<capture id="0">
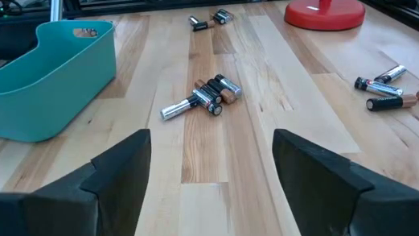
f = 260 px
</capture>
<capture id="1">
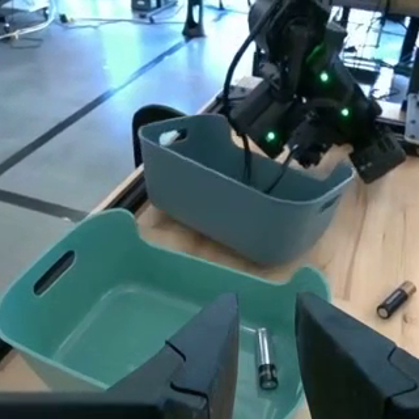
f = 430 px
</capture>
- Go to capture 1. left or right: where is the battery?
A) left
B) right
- B) right
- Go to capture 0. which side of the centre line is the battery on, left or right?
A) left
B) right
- B) right
